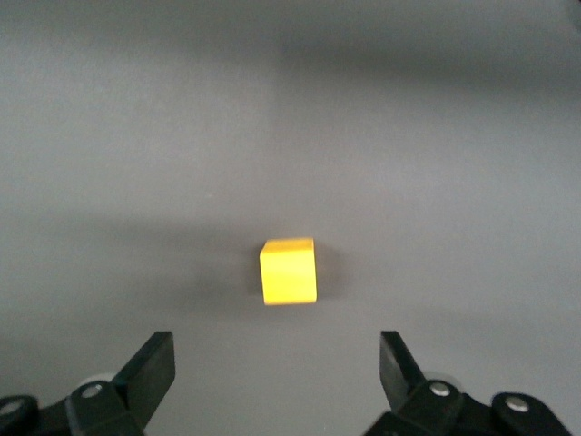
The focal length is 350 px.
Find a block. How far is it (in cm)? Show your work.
Location: (287, 259)
Endpoints: (260, 273), (315, 270)
Size in pixels = sqrt((315 - 260)^2 + (273 - 270)^2) = 55 px
True size: about 5.0 cm
Distance from the camera = focal length * true size / size in pixels = 350 * 5.0 / 55 = 31.8 cm
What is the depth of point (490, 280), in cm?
37.2
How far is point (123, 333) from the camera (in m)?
0.40
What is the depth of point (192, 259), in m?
0.38
